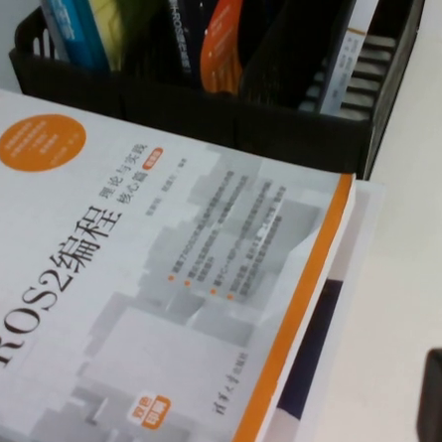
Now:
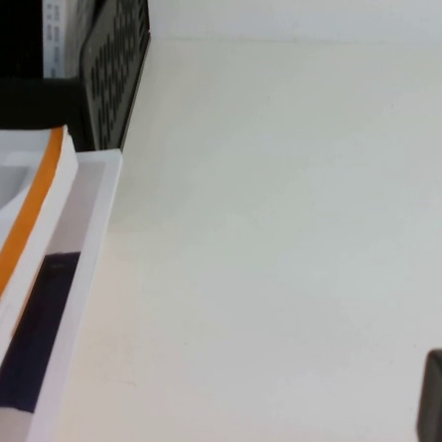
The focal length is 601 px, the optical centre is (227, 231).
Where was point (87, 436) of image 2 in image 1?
[323, 433]
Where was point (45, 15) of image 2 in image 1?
[343, 46]
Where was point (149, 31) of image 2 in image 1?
[417, 31]
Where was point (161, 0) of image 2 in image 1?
[437, 3]
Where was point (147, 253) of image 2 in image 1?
[387, 276]
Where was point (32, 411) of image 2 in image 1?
[299, 418]
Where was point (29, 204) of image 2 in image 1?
[319, 245]
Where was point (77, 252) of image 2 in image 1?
[341, 281]
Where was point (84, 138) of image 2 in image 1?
[356, 167]
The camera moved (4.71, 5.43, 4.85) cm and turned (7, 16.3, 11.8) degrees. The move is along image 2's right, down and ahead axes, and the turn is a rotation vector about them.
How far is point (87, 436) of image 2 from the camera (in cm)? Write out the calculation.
Match in image 1: (323, 433)
Lens distortion: small
With the camera's turn undone = (323, 433) rotated by (-7, -16.3, -11.8) degrees = (201, 507)
Parallax in x = 201 − 87 = 114 px
Pixels from centre = 201 − 227 = -26 px
Depth = (focal length × move right − pixels from centre × move ahead) / parallax = (601 × 4.71 − (-26) × 4.85) / 114 = (2830.71 − (-126.1)) / 114 = 2956.81 / 114 = 25.9 cm
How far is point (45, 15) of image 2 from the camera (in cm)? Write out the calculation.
Match in image 1: (343, 46)
Lens distortion: small
With the camera's turn undone = (343, 46) rotated by (-7, -16.3, -11.8) degrees = (139, 123)
Parallax in y = 123 − 15 = 108 px
Pixels from centre = 123 − 231 = -108 px
Depth = (focal length × move down − pixels from centre × move ahead) / parallax = (601 × 5.43 − (-108) × 4.85) / 108 = (3263.43 − (-523.8)) / 108 = 3787.23 / 108 = 35.1 cm
